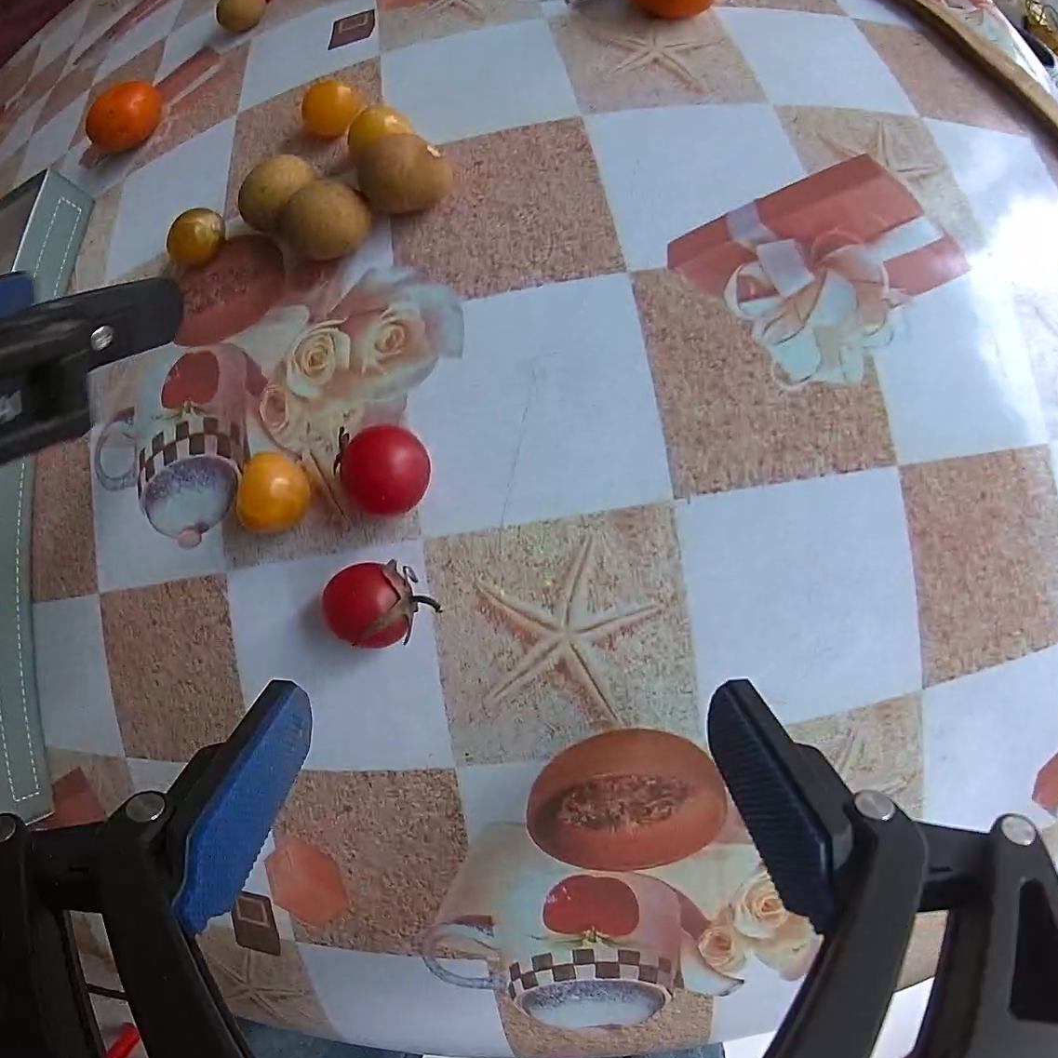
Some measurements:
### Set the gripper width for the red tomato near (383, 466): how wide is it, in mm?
~24 mm

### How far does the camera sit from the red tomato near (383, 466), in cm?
~13.5 cm

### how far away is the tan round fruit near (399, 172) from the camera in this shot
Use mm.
~134 mm

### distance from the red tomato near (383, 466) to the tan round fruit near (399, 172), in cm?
~8.4 cm

